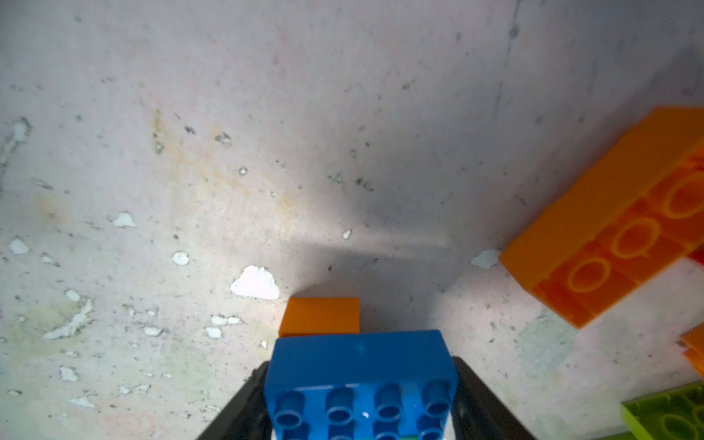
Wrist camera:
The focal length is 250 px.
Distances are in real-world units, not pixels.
distance from the spot at pixel (516, 215) to the spot at pixel (178, 37): 0.130 metres
the spot at pixel (188, 205) depth from viewpoint: 0.097 metres
closest to lens, the spot at pixel (578, 262) or the spot at pixel (80, 240): The spot at pixel (578, 262)
the spot at pixel (178, 37) z distance from camera: 0.075 metres
the spot at pixel (459, 324) depth estimate: 0.124 metres
